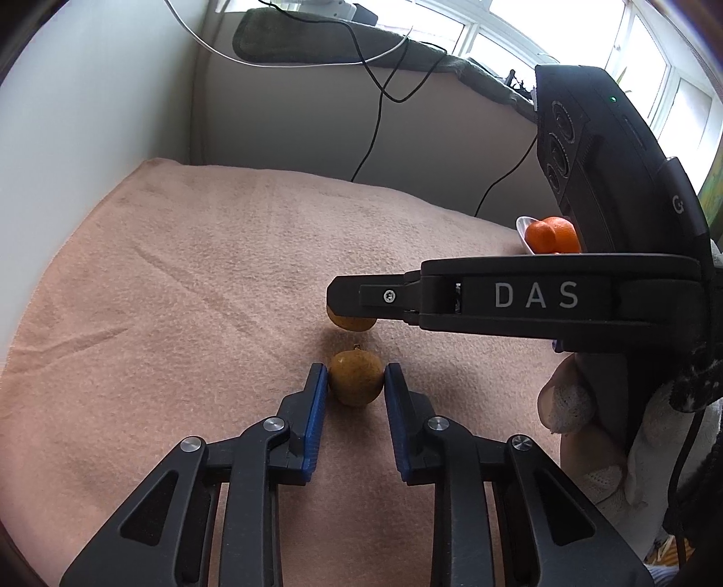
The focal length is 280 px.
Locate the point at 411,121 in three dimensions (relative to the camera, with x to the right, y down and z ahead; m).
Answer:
(0.079, -0.259, 0.336)

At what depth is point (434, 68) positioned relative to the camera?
271 mm

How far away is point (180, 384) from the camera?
10.4cm

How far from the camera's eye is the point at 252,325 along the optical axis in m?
0.137

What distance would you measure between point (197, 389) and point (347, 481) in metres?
0.078

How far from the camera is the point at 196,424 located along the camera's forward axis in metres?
0.095

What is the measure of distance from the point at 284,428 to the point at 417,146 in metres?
0.414

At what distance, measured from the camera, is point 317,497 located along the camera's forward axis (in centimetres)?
9.1

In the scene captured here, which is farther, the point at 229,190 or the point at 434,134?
the point at 434,134

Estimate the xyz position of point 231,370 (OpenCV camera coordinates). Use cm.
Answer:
(-5.8, 3.3, 11.8)

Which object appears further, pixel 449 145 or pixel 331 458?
pixel 449 145

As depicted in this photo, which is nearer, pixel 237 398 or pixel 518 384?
pixel 237 398

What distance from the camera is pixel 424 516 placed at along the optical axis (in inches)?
3.69

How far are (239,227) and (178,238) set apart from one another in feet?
0.149

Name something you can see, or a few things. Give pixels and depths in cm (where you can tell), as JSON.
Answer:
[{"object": "round brown fruit", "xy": [350, 323]}, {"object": "pink towel", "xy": [181, 294], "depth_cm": 13.4}, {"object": "stemmed brown fruit", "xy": [355, 384], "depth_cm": 11.5}, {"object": "white bowl", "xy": [523, 228]}]

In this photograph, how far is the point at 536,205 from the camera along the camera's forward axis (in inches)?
18.51

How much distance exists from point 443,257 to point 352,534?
0.694 feet

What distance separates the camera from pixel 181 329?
0.121 metres
